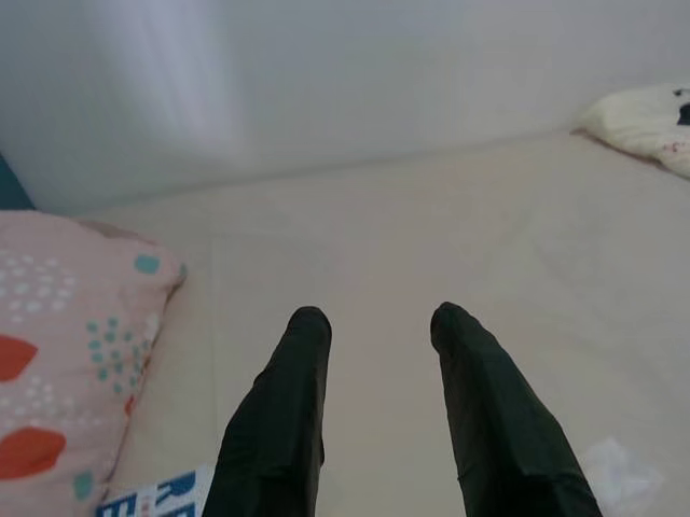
How far off is the surface at (280,29) from the surface at (633,366) (inches)? Leave out the unit. 31.3
Measure the surface at (143,220) to the surface at (102,127), straight line. [inches] Leave out the unit. 7.9
Tell me how far into the scene the surface at (525,289) sits, measured from the camera. [inches] Leave out the unit. 24.4
distance from camera to the surface at (633,366) (inches)? Leave out the unit. 19.7
For this image, determine the depth of the surface at (64,133). [inches] Leave out the unit. 34.0
Can you tell how far the surface at (104,201) is from the camera (inches)? Leave out the unit. 37.2
I want to know how far the surface at (143,220) is from the camera. [inches] Leave out the unit. 34.4
Distance from camera to the surface at (102,127): does it exceed 70 inches? Answer yes or no. No
